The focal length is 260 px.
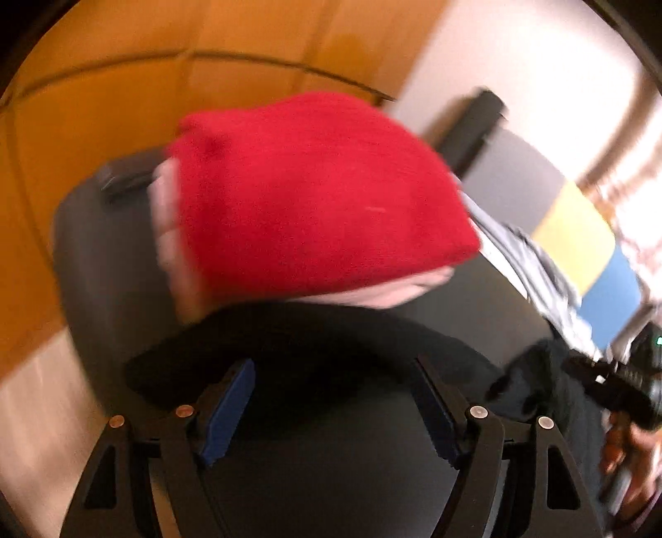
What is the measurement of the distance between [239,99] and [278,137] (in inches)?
21.17

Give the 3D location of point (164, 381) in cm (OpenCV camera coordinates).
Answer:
(-10.6, 5.8, 12.8)

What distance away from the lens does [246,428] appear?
13.8 cm

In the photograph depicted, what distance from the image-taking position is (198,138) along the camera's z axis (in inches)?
5.74

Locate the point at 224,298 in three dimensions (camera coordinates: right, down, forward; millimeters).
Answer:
(-64, 5, 144)

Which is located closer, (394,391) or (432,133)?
(394,391)

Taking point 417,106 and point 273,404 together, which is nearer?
point 273,404

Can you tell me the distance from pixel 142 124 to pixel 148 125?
0.59 inches

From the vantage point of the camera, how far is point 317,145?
0.574 ft

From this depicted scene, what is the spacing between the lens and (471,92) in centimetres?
83.6

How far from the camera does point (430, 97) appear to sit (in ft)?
3.198

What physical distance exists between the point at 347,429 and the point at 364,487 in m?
0.046

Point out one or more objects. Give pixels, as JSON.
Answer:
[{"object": "table", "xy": [104, 265]}]

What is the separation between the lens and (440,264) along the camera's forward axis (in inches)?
8.08

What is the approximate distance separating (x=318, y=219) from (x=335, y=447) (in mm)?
150

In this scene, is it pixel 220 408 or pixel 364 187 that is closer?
pixel 220 408

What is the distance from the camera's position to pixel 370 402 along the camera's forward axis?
0.179m

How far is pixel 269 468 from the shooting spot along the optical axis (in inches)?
4.94
